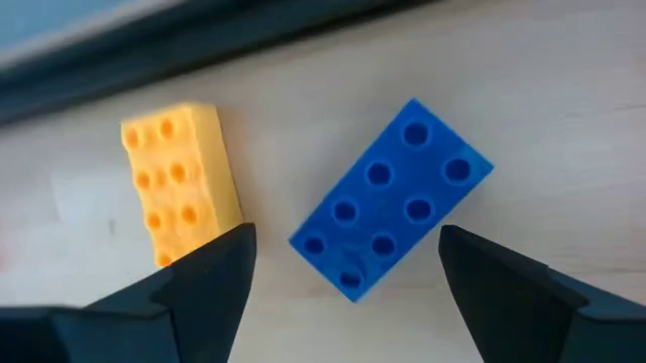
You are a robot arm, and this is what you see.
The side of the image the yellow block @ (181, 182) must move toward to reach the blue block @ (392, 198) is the right.
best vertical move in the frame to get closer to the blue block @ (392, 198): up
